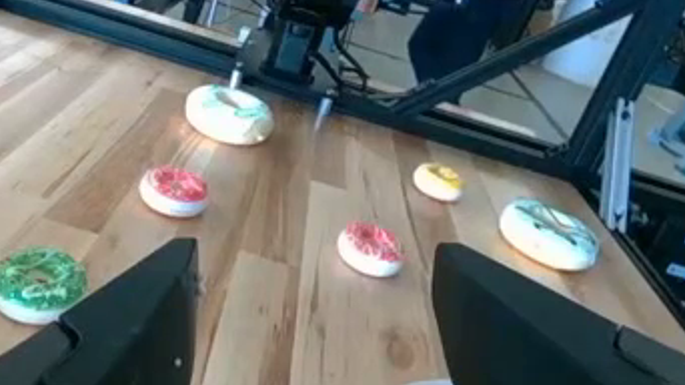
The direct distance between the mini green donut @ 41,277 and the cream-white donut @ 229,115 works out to 289 millimetres.
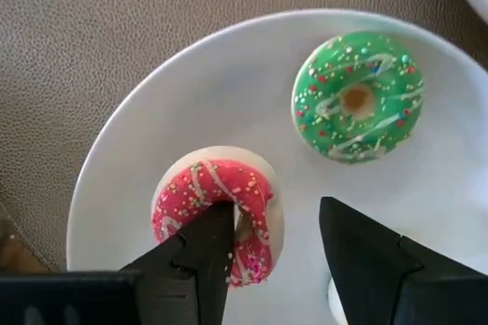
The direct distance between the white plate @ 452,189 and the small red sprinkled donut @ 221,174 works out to 114 millimetres.
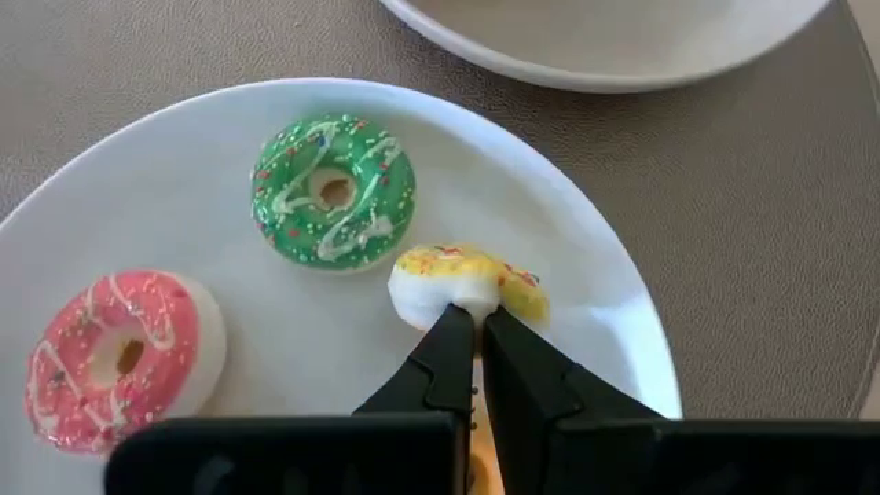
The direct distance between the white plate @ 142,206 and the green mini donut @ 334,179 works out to 59 millimetres.
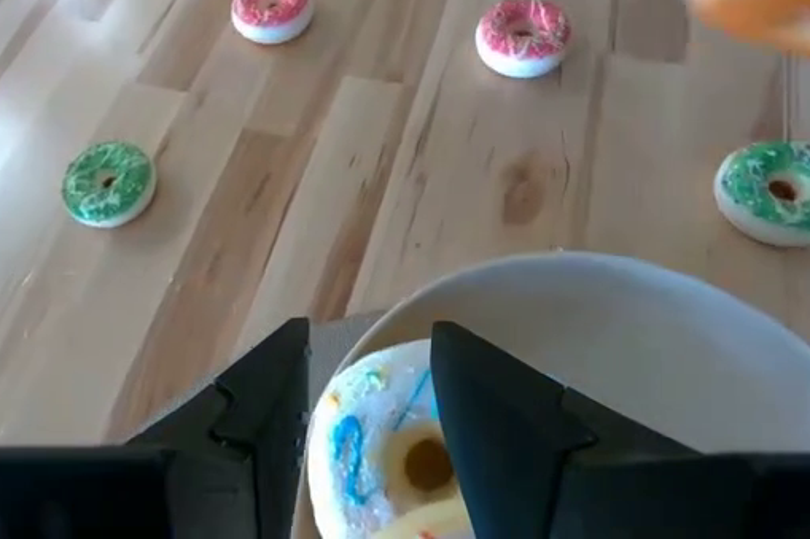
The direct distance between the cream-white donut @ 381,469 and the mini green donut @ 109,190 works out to 192 millimetres.
